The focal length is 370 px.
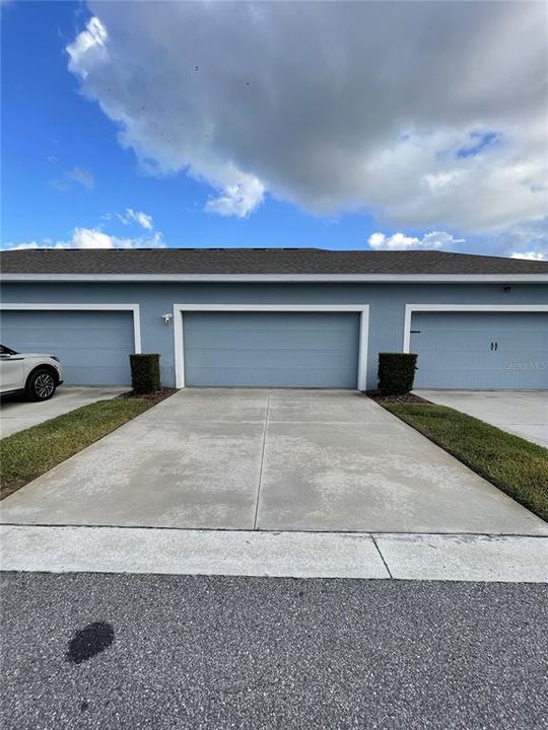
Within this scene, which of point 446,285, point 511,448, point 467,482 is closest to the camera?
point 467,482

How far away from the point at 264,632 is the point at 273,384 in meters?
7.61

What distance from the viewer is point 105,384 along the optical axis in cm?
969

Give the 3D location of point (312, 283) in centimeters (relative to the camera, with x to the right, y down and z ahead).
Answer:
(93, -200, 910)

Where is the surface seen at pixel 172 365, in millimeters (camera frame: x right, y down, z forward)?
(-2598, 13, 9453)

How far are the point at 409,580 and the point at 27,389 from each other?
315 inches

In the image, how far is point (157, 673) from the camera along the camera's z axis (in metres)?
1.67

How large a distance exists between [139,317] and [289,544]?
26.2 ft

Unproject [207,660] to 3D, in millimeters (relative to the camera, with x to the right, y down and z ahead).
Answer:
(-312, 1387, 1740)

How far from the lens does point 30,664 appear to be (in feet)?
5.68

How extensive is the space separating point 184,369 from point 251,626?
8038 mm

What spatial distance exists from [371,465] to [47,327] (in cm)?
899

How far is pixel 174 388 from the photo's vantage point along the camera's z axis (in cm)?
940

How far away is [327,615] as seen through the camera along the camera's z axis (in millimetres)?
2021

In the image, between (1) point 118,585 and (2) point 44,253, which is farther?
(2) point 44,253

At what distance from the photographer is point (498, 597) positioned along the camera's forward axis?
2.17 m

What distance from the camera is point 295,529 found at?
2893 mm

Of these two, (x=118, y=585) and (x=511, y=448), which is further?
(x=511, y=448)

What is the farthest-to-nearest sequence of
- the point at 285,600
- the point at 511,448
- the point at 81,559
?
the point at 511,448
the point at 81,559
the point at 285,600

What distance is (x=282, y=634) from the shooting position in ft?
6.23

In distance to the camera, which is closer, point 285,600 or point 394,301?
point 285,600

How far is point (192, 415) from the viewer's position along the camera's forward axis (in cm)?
661

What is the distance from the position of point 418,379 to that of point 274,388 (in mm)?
3672
